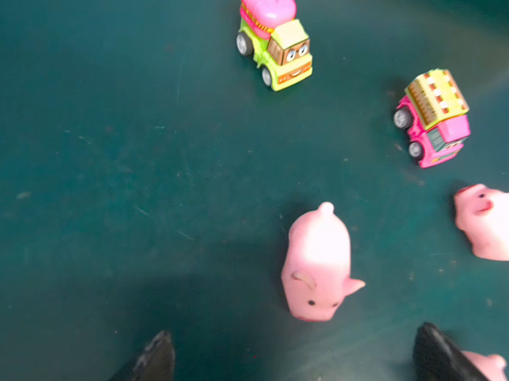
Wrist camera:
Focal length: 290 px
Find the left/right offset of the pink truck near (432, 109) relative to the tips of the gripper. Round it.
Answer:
Right: 3 inches.
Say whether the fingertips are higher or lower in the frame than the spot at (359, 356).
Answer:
Higher.
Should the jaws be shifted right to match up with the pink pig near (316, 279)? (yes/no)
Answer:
Yes.
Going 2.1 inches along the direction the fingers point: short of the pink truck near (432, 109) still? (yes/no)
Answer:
Yes.
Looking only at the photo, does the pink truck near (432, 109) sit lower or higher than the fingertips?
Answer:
Higher.
